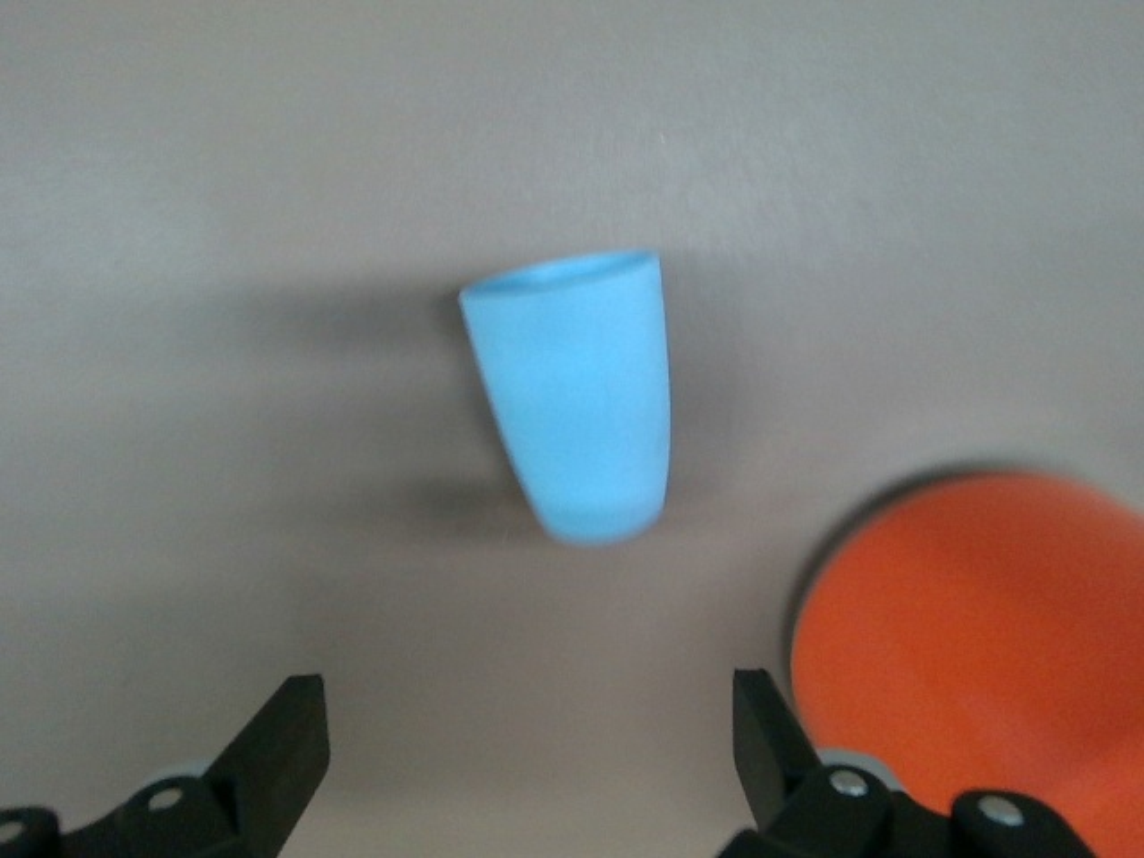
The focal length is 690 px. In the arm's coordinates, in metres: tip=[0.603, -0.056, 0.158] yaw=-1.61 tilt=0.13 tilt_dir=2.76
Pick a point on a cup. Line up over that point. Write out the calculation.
Cup: at (565, 331)
Spot straight below the gripper: (559, 509)
Gap right in the picture ≈ 0.005 m
Gap up in the picture ≈ 0.073 m
Picture right, in the arm's axes = (cos(yaw), sin(yaw)) = (cos(-1.61), sin(-1.61)) = (-0.039, -0.999)
Picture up, in the arm's axes = (-sin(yaw), cos(yaw)) = (0.999, -0.039)
Move = gap right × picture right + gap up × picture up = 0.005 × (-0.039, -0.999) + 0.073 × (0.999, -0.039) = (0.073, -0.008) m
Target = tip + move = (0.603, -0.056) + (0.073, -0.008) = (0.676, -0.064) m
Distance to move = √(0.073² + (-0.008)²) = 0.073 m
Already lined up (within 0.02 m)? 0.073 ≥ 0.02, so no
